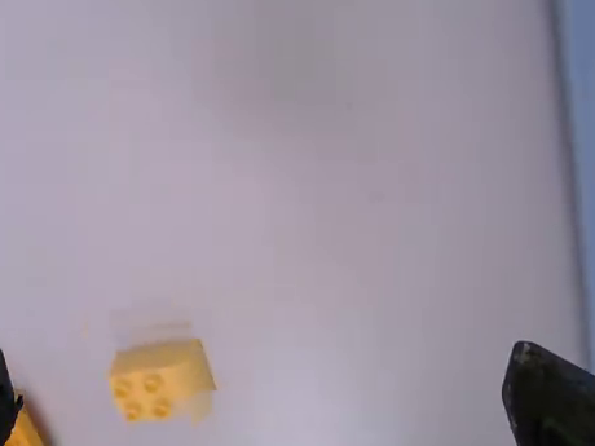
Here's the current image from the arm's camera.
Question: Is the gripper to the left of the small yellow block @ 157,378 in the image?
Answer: No.

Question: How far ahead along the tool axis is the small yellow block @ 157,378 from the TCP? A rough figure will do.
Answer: That'd be 0.12 metres.

